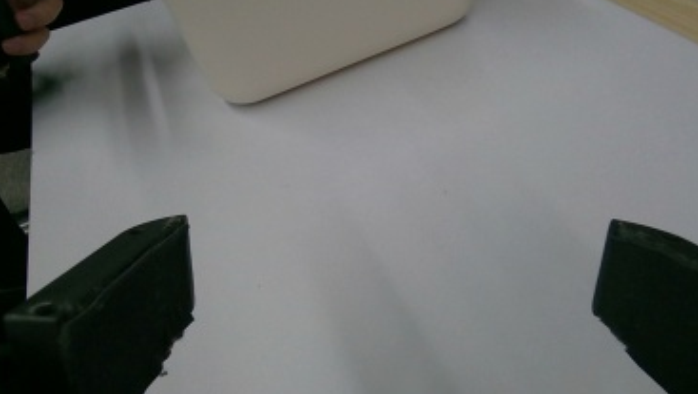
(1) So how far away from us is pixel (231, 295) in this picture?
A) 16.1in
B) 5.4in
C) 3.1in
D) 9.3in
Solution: D) 9.3in
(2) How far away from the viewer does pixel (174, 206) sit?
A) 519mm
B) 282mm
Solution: B) 282mm
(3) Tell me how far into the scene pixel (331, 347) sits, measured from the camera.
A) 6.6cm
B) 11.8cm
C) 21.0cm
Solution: C) 21.0cm
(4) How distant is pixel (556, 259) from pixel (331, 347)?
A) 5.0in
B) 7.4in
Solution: A) 5.0in
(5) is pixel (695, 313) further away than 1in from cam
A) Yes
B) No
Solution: A) Yes
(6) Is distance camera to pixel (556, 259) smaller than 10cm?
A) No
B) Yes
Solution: A) No
